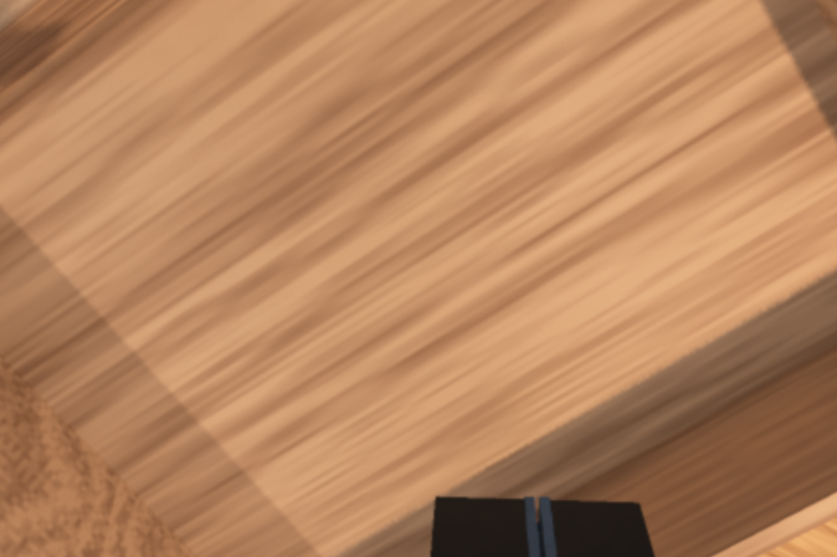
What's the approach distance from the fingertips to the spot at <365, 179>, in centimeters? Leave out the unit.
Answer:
15
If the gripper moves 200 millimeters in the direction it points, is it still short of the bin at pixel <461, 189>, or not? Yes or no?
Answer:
no
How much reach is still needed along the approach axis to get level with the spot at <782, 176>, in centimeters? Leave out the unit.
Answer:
15
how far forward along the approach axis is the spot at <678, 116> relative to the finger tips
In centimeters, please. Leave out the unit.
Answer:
15
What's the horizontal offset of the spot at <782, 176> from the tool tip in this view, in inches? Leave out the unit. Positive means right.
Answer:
+4
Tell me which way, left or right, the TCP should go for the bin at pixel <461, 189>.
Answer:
left
